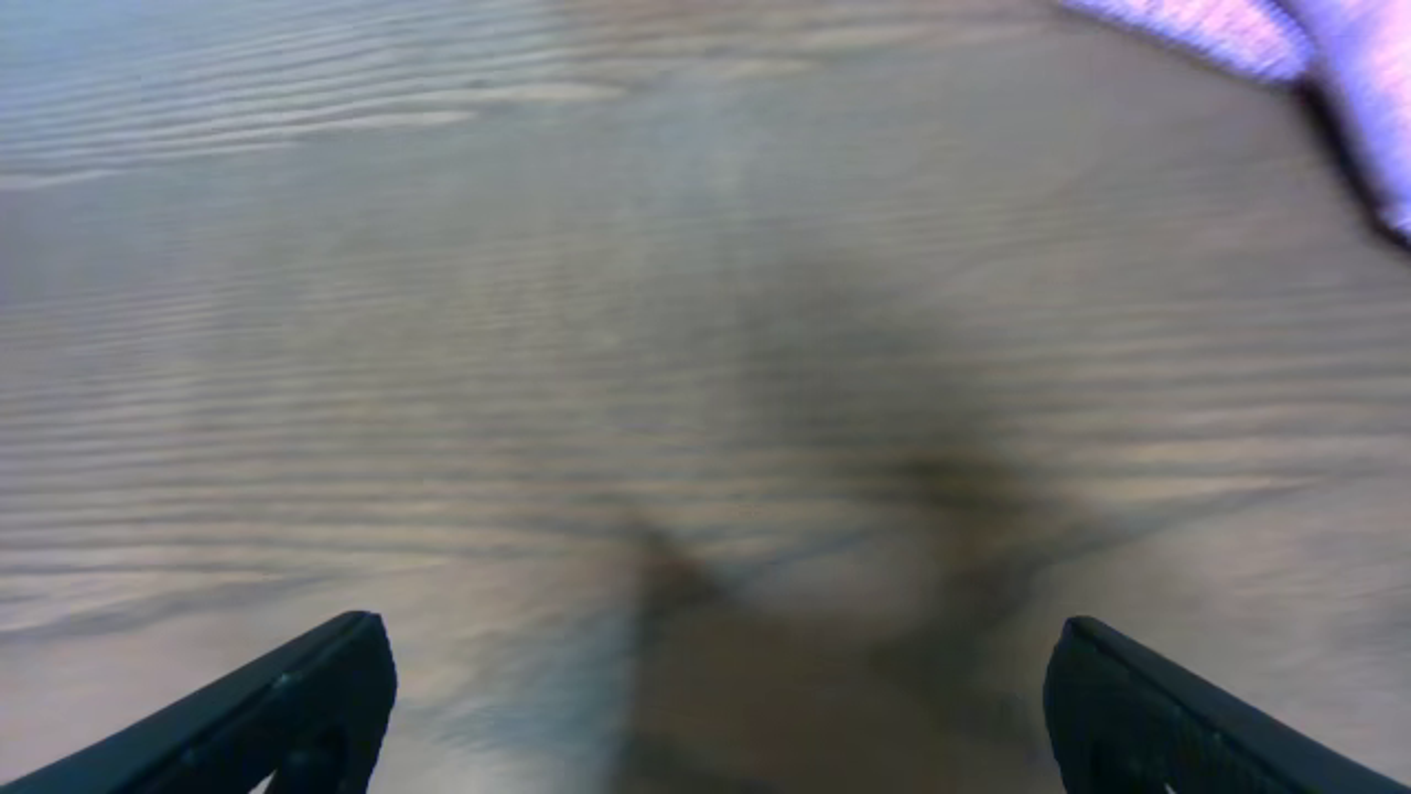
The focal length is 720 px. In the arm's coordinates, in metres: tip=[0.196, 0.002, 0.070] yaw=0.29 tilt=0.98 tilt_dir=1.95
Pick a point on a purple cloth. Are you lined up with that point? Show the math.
Purple cloth: at (1326, 43)
Spot straight below the gripper: (751, 715)
Error right in the image ~ 0.182 m
Error up in the image ~ 0.186 m
Image right, in the arm's axes = (cos(yaw), sin(yaw)) = (cos(0.29), sin(0.29)) = (0.958, 0.286)
Image up, in the arm's axes = (-sin(yaw), cos(yaw)) = (-0.286, 0.958)
Move = error right * image right + error up * image up = 0.182 * (0.958, 0.286) + 0.186 * (-0.286, 0.958) = (0.121, 0.230) m
Goal = tip + move = (0.196, 0.002) + (0.121, 0.230) = (0.317, 0.232) m
Length of the move = sqrt(0.121**2 + 0.230**2) = 0.260 m
Lined up (within 0.02 m)? 0.260 >= 0.02, so no
